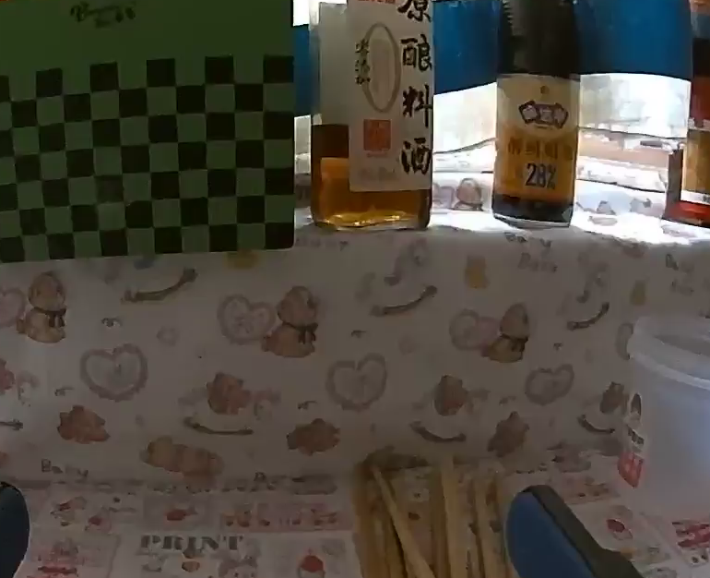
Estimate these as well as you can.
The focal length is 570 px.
Tell me the distance from the viewpoint to the point at (88, 44). Answer in cm. Answer in JSON.
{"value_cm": 21.9}
depth of the point at (328, 534)
Answer in cm. Answer in JSON.
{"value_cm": 27.6}
What's the camera depth reading for the point at (459, 107) (cm)? Answer in JSON.
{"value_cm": 37.2}
